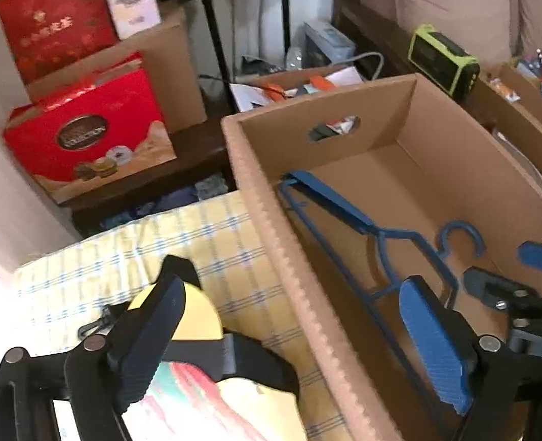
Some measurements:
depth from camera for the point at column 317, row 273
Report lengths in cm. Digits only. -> 30.4
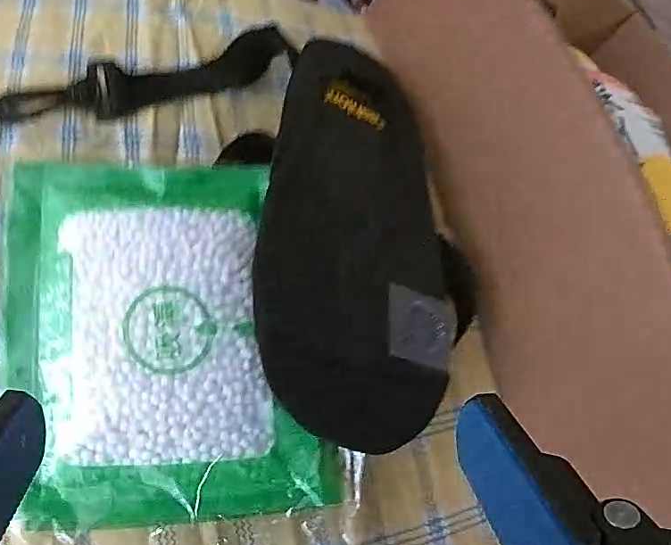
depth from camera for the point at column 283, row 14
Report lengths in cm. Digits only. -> 31.9
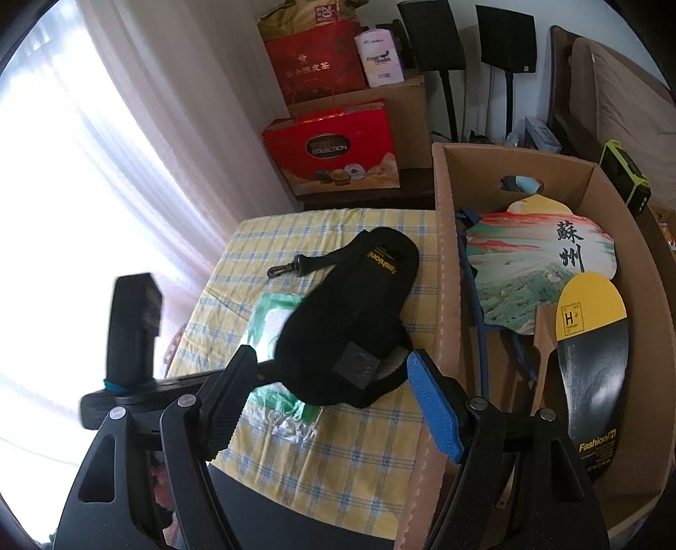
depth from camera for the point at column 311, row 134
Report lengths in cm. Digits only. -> 56.9
